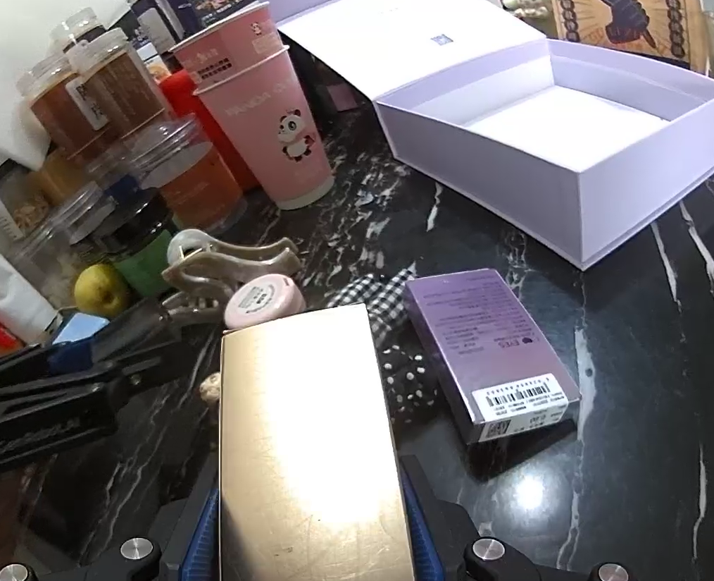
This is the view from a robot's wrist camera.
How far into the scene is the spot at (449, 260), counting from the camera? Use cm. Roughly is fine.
26
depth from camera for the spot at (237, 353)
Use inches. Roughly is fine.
5
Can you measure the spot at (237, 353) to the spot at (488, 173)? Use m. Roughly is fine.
0.21
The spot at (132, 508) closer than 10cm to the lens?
Nope.
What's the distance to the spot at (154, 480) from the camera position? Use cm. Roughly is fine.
21
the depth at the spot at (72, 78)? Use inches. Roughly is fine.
12
